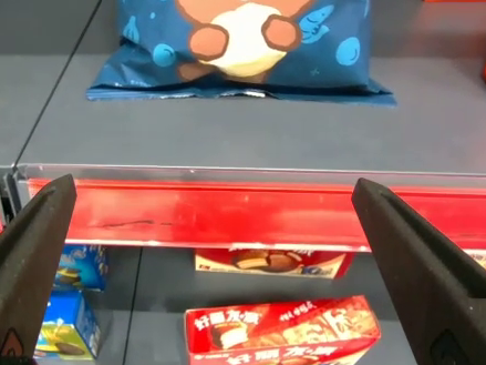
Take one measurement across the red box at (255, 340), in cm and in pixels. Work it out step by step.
True span ~ 23.7 cm
Edges: (189, 346), (378, 330)
Span in pixels = sqrt((378 - 189)**2 + (346 - 330)**2) = 190 px
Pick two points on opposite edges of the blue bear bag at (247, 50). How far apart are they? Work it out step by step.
True span ~ 16.5 cm
Edges: (119, 48), (368, 52)
Span in pixels = sqrt((368 - 119)**2 + (52 - 48)**2) = 249 px
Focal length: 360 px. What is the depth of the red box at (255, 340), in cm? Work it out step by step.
Distance = focal length * true span / span in pixels = 360 * 23.7 / 190 = 44.9 cm
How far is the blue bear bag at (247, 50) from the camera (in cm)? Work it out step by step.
Distance = focal length * true span / span in pixels = 360 * 16.5 / 249 = 23.9 cm
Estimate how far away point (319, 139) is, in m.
0.228
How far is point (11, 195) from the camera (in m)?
0.220
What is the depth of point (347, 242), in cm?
21.5
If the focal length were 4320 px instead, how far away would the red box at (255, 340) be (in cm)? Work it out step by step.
Distance = focal length * true span / span in pixels = 4320 * 23.7 / 190 = 538.9 cm
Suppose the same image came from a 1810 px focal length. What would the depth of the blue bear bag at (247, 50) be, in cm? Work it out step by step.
Distance = focal length * true span / span in pixels = 1810 * 16.5 / 249 = 119.9 cm
